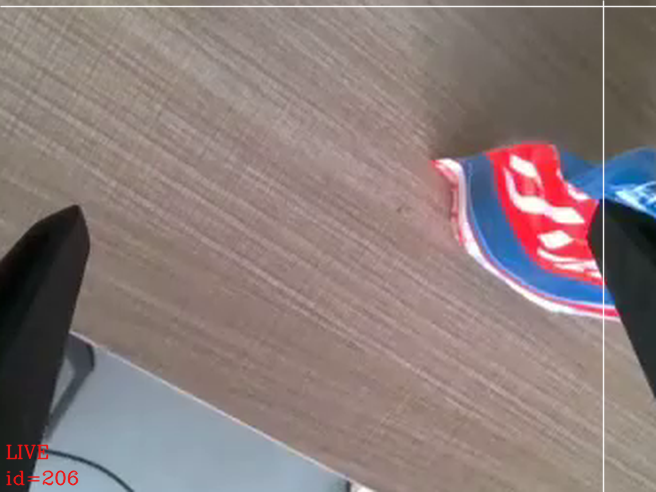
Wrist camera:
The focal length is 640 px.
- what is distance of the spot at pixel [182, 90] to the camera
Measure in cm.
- 25.8 centimeters
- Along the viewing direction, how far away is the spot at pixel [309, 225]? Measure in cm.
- 28.4 centimeters
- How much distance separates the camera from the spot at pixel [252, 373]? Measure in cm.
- 29.4 centimeters
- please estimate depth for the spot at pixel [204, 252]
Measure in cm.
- 27.7 centimeters
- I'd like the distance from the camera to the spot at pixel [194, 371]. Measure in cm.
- 28.7 centimeters
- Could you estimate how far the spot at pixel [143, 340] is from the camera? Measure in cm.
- 27.9 centimeters
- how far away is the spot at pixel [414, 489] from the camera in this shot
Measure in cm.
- 32.6 centimeters
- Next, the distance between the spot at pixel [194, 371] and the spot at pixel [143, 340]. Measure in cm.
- 2.7 centimeters
